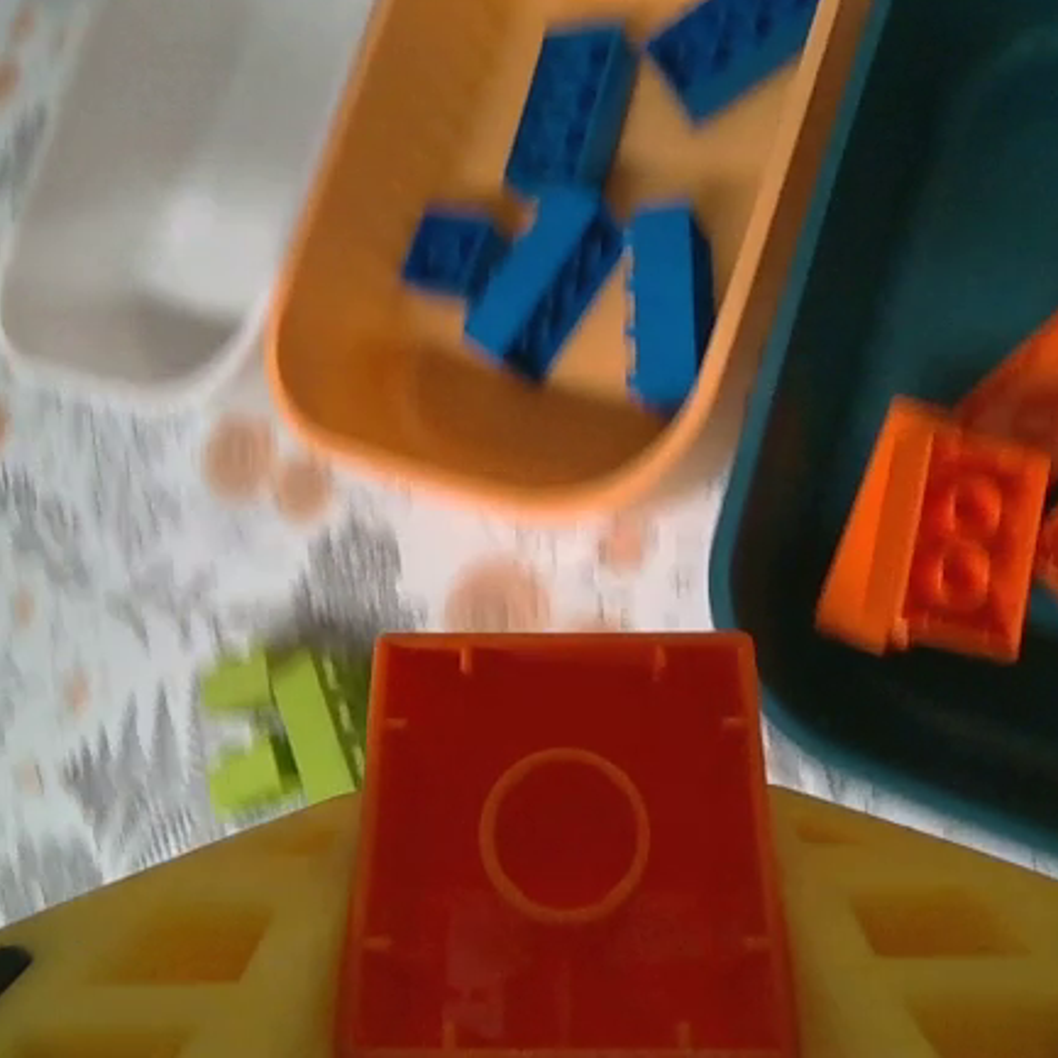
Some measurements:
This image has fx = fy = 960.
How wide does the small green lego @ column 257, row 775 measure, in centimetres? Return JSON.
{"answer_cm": 2.0}
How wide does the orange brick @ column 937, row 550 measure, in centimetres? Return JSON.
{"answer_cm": 4.4}
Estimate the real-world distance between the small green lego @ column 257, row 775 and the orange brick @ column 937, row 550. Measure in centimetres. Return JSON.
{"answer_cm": 23.4}
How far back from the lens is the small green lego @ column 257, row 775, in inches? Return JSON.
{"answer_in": 12.9}
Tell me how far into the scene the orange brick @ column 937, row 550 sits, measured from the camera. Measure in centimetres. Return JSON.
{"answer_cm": 23.0}
